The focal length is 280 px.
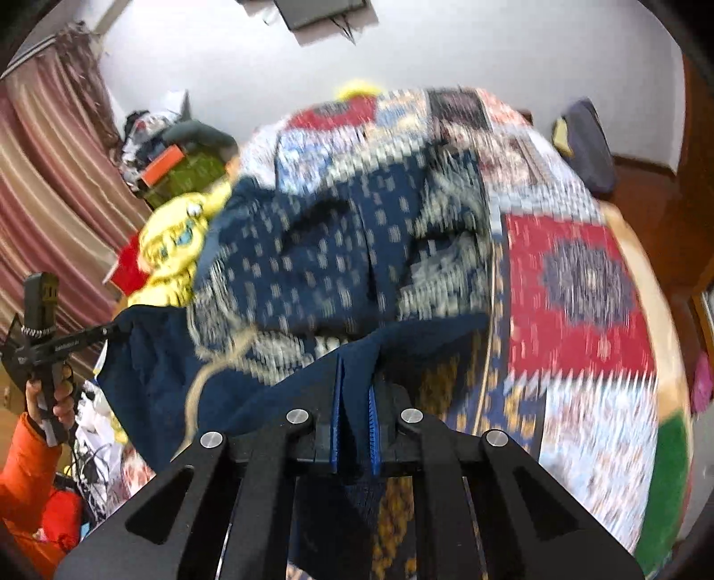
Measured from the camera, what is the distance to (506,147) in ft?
1.385

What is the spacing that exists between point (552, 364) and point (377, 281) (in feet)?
0.566

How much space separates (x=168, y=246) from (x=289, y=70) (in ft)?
3.824

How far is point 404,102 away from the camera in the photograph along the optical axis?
55.6 centimetres

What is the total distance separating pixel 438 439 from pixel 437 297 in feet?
0.621

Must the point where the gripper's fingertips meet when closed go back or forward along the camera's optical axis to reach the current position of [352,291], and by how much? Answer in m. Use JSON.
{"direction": "forward", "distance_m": 0.110}

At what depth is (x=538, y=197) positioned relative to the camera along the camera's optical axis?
0.289m

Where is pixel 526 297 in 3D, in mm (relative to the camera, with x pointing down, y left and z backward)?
(1, -162, -215)

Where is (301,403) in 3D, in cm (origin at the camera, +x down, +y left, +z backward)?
(3.5, 1.6, -8.5)

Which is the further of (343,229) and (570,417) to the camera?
(343,229)

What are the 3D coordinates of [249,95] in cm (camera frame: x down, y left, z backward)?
(-111.5, 55.3, -115.4)

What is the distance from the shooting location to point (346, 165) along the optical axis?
1.623 feet

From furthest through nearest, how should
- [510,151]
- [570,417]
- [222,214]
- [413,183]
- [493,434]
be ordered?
[222,214] > [510,151] > [413,183] > [570,417] > [493,434]

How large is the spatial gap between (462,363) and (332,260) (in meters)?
0.151

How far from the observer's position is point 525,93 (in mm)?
850

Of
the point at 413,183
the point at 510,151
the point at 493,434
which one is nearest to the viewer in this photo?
the point at 493,434

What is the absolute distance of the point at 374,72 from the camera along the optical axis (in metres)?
0.989

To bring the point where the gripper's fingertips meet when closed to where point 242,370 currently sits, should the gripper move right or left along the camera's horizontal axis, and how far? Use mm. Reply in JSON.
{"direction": "left", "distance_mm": 97}

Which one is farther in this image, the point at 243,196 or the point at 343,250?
the point at 243,196

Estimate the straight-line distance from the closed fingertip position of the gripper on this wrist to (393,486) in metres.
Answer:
0.084

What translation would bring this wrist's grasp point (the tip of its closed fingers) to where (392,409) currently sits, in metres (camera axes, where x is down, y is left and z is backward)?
(-0.001, -0.013, 0.048)

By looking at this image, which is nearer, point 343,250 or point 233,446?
point 233,446

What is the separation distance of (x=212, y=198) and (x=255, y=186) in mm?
126

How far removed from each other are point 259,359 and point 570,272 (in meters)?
0.313

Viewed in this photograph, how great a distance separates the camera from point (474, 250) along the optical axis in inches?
10.02

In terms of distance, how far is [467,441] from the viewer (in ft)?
0.217

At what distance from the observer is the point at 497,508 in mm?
43
